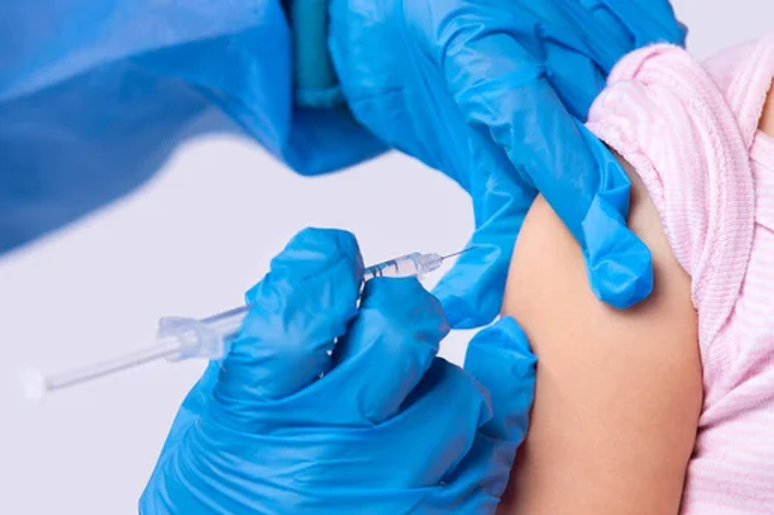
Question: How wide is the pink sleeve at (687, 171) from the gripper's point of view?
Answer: 3.9 cm

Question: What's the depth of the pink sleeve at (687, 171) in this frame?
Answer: 58.9 cm

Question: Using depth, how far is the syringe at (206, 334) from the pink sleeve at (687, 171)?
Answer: 18.5 cm

